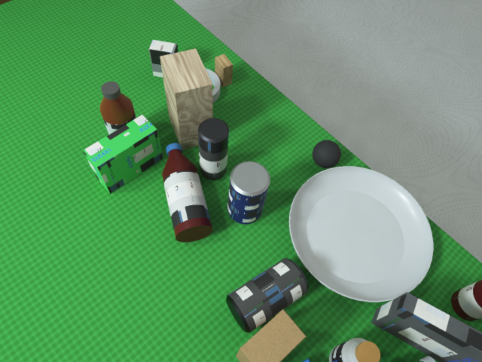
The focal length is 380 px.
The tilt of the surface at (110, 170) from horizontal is 90°.
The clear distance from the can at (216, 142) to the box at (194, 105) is 3.8 centimeters.
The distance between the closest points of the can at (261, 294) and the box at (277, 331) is 0.5 centimeters.
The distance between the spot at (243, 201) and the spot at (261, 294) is 14.9 centimeters.
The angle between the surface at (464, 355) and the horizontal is 90°.
